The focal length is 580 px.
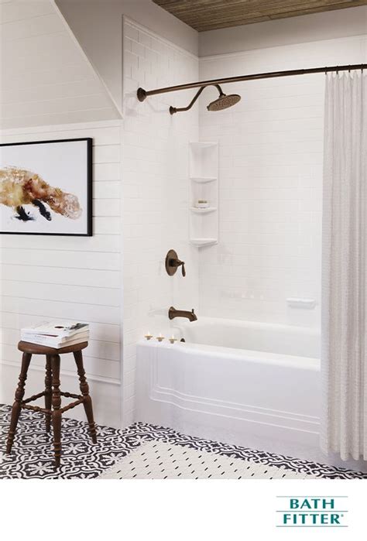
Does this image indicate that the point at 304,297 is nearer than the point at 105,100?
No

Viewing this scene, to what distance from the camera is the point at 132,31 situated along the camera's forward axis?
345 centimetres

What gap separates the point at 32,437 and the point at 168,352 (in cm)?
94

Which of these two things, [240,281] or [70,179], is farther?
[240,281]

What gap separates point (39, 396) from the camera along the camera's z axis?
3338mm

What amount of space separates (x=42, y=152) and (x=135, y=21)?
3.19ft

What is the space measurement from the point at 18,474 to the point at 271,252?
2192 mm

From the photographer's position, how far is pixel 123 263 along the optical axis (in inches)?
136

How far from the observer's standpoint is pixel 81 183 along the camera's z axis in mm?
3523

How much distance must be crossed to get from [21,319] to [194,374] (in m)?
1.28

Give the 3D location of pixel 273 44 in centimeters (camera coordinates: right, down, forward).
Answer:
(62, -154, 399)

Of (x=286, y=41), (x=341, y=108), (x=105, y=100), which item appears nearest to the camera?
(x=341, y=108)

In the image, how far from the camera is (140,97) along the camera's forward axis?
3.52m

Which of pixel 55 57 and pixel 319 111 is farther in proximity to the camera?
pixel 319 111

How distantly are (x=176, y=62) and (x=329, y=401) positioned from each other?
245 cm

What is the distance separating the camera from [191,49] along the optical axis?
13.6 feet

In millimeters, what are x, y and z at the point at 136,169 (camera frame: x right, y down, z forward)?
(-284, -615, 3541)

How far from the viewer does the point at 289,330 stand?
4031mm

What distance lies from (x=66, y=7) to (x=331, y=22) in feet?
5.77

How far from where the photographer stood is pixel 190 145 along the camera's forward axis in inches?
164

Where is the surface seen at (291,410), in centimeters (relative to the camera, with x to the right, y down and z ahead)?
(58, 76, 314)

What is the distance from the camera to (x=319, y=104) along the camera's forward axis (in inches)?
153

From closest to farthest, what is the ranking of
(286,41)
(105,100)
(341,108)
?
(341,108) → (105,100) → (286,41)
